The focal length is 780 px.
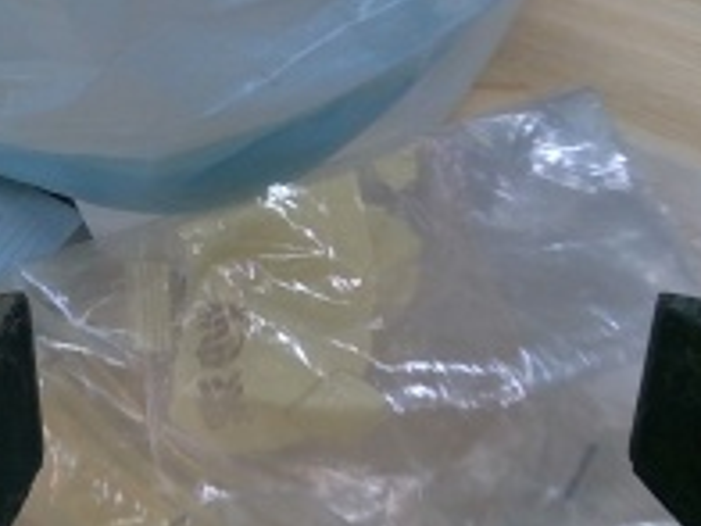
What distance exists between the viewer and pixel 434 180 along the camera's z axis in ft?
0.59

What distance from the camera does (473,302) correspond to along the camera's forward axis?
16.9cm

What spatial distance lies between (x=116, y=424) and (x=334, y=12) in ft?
0.29

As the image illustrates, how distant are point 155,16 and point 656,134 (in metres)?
0.14

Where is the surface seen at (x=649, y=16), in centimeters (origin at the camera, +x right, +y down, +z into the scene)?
(8.1, -6.8, 22.7)

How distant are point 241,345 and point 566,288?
0.238 feet

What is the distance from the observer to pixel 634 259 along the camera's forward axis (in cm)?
18.1

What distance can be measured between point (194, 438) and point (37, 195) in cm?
6.6

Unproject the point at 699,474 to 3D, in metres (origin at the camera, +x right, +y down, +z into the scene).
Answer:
(0.037, 0.023, 0.086)

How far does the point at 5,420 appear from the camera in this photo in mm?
80

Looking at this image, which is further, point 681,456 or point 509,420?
point 509,420

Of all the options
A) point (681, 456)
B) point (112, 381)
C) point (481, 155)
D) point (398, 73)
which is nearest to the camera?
point (681, 456)

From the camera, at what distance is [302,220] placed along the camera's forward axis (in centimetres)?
16.3

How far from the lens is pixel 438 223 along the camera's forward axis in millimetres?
176

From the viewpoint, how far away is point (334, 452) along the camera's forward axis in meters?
0.15

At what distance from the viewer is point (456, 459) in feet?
0.50

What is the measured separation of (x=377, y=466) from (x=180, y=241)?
0.06m

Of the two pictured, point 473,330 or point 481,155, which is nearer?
point 473,330

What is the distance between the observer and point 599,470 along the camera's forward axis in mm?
153

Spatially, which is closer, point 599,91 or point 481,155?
point 481,155

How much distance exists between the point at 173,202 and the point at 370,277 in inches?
1.80

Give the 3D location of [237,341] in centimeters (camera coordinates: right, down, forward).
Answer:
(-2.3, 1.6, 15.6)

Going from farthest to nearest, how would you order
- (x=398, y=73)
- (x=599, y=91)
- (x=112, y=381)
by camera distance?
(x=599, y=91), (x=112, y=381), (x=398, y=73)
